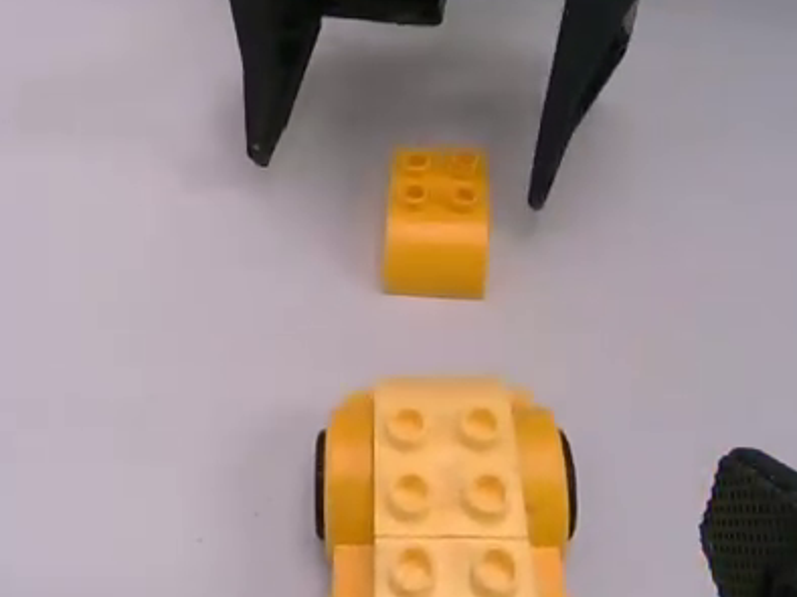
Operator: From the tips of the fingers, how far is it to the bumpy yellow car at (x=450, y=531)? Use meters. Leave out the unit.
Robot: 0.080
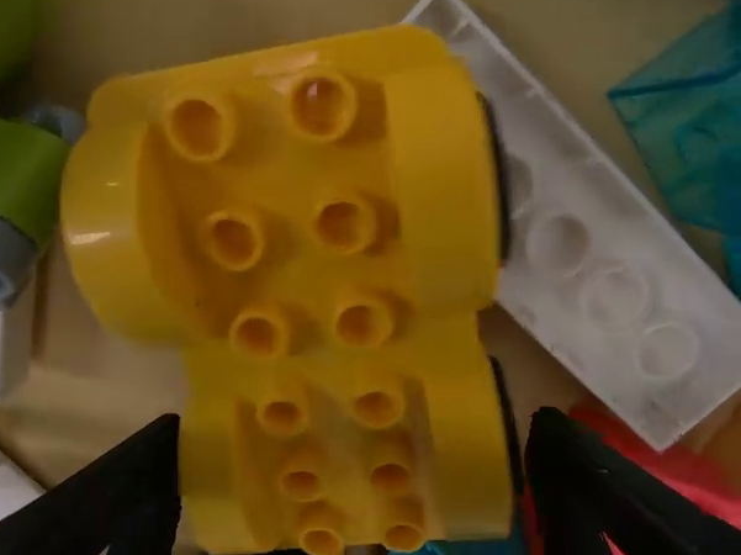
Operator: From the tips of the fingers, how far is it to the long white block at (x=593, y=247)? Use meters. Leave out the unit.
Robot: 0.059
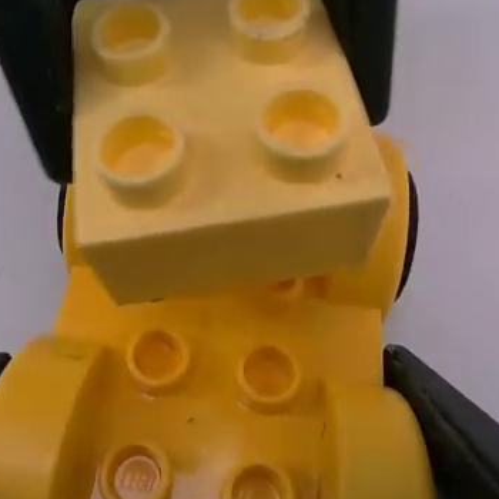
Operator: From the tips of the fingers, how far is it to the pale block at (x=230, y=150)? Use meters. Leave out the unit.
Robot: 0.052
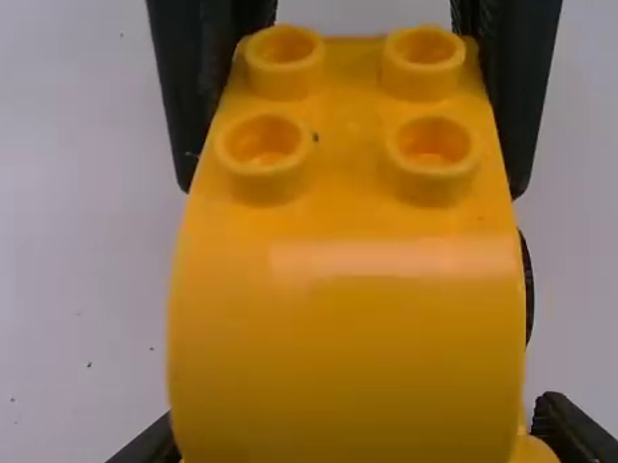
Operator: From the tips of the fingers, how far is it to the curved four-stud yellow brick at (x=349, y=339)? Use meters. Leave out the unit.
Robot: 0.055
